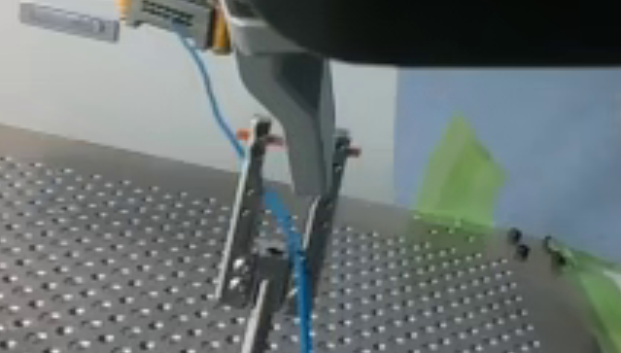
### Can you tell me which is farther away, the spot at (409, 331) or the spot at (549, 290)?
A. the spot at (549, 290)
B. the spot at (409, 331)
A

### Can you tell me which is farther away, the spot at (523, 170) or the spot at (115, 123)?
A. the spot at (523, 170)
B. the spot at (115, 123)
B

### Can you tell me which is farther away, the spot at (386, 106) or the spot at (86, 150)?
A. the spot at (86, 150)
B. the spot at (386, 106)
B

### Does the gap between the lens and the spot at (220, 100) exceed 61 centimetres?
A. No
B. Yes
B

### what is distance between the spot at (549, 290) and the spot at (409, 331)
A. 30.5 centimetres
B. 14.8 centimetres
C. 21.2 centimetres
D. 10.3 centimetres
B

### Straight-line distance, the spot at (220, 100) to the spot at (386, 106)?
A. 21.1 centimetres
B. 37.7 centimetres
C. 67.3 centimetres
A

### So how far is the spot at (523, 170) from the spot at (115, 123)?
A. 52.7 centimetres
B. 105.1 centimetres
A

